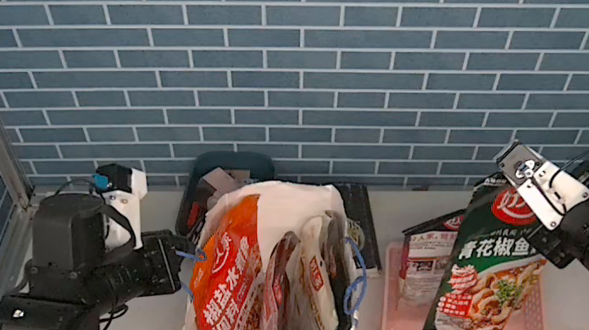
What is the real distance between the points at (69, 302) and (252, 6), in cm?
62.1
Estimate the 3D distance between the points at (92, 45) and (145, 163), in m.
0.270
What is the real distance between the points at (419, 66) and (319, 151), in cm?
25.3
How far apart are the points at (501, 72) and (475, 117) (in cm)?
9.7
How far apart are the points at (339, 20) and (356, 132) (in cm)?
22.8
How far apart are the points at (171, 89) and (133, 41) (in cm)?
10.9
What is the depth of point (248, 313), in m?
0.919
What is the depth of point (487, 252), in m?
0.781
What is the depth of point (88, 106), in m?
1.131
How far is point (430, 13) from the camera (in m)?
0.992
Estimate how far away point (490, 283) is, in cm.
80.8
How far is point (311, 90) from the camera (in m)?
1.100
